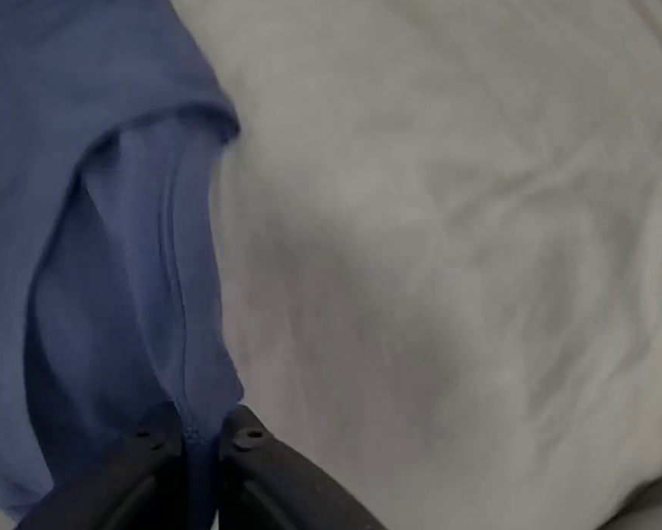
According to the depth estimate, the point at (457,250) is 15.8 centimeters from the camera.
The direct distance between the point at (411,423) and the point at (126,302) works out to 10.1 centimeters.
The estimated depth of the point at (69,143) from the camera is 15.6 centimeters.
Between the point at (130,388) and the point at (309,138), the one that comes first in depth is the point at (130,388).
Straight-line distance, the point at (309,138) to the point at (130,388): 12.0 centimeters.
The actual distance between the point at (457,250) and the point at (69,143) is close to 16.4 centimeters.
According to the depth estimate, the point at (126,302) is 13.5 centimeters from the camera.
